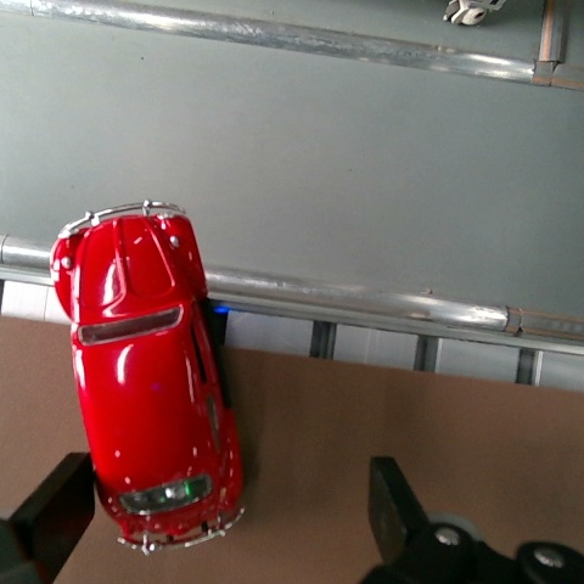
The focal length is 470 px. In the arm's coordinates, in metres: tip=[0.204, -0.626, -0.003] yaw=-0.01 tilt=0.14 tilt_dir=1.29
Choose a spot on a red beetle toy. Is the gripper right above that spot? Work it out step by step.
Red beetle toy: pixel (152, 378)
Going straight down, the gripper lands at: (236, 465)
Gap right in the image ≈ -0.021 m
Gap up in the image ≈ 0.037 m
Image right, in the arm's axes = (cos(yaw), sin(yaw)) = (cos(-0.01), sin(-0.01)) = (1.000, -0.010)
Image up, in the arm's axes = (-sin(yaw), cos(yaw)) = (0.010, 1.000)
Move = gap right × image right + gap up × image up = -0.021 × (1.000, -0.010) + 0.037 × (0.010, 1.000) = (-0.021, 0.037) m
New position = tip + move = (0.204, -0.626) + (-0.021, 0.037) = (0.183, -0.589) m
Length of the move = √((-0.021)² + 0.037²) = 0.043 m
Lined up (within 0.02 m)? 0.043 ≥ 0.02, so no
